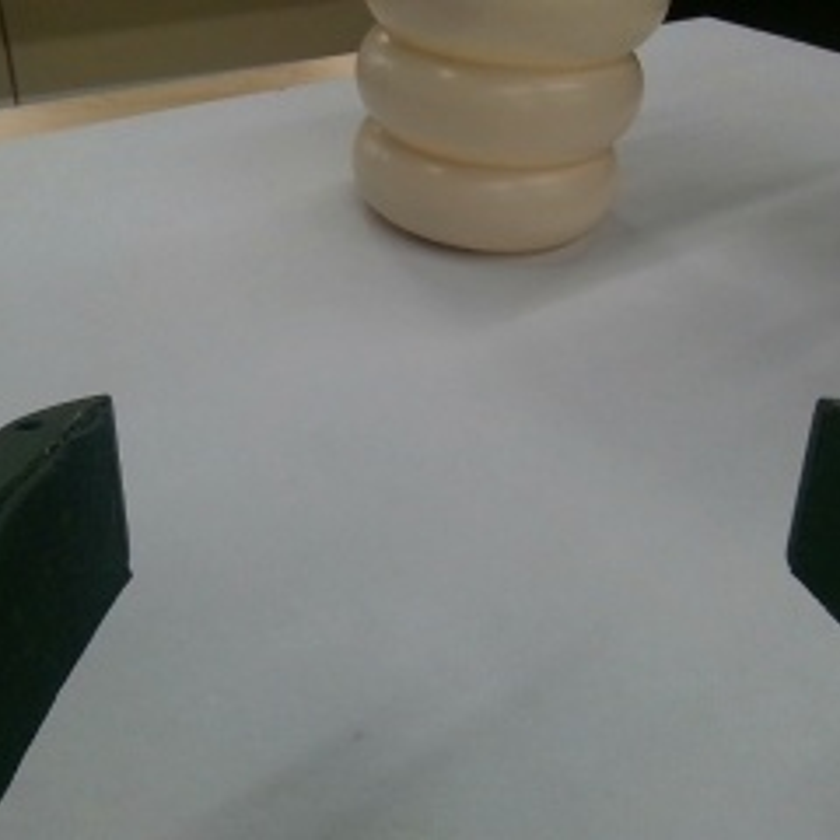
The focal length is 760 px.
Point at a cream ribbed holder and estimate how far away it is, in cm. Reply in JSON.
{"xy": [498, 78], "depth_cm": 24.1}
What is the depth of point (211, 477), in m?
0.188
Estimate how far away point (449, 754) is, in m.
0.139
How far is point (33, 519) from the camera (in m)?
0.071
